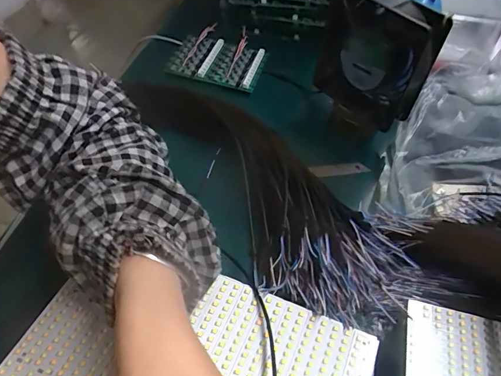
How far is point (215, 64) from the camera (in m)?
0.54
